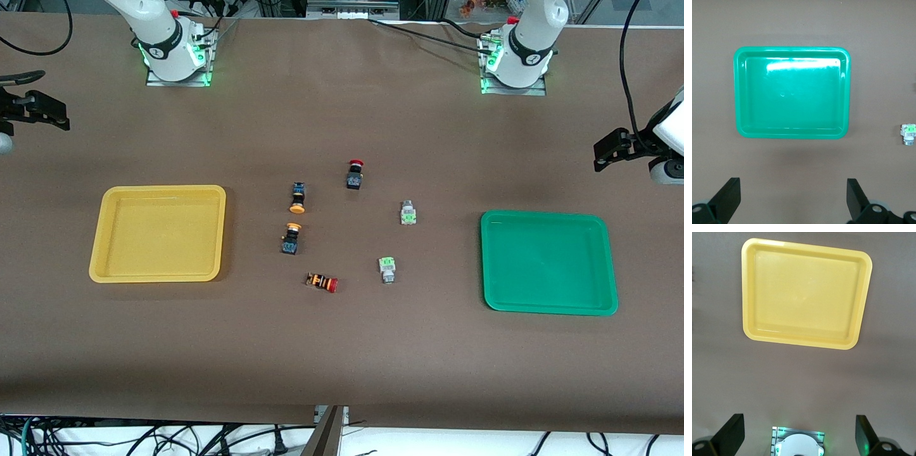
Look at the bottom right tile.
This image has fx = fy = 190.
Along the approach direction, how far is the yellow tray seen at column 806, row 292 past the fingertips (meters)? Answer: 0.392
